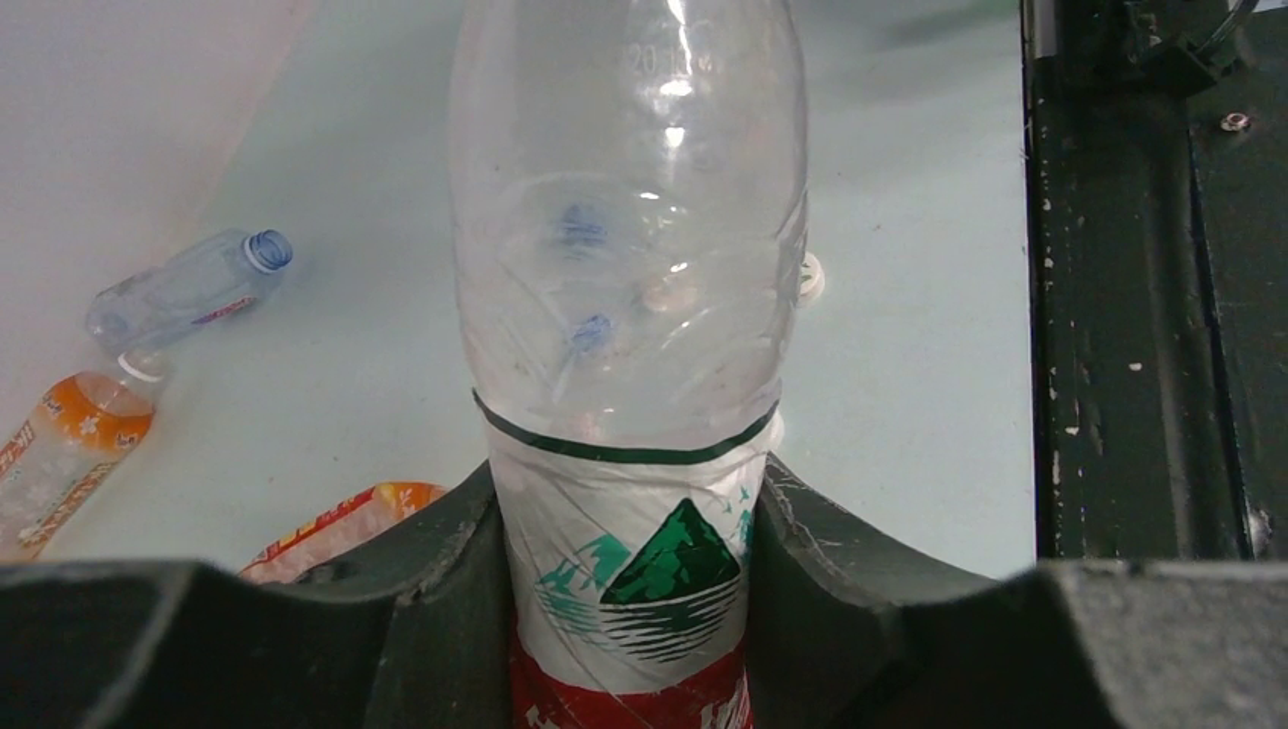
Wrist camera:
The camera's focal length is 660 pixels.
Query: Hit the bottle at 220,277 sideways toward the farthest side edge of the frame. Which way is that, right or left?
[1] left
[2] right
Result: 2
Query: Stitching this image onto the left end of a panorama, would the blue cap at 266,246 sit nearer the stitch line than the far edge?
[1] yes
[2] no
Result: 2
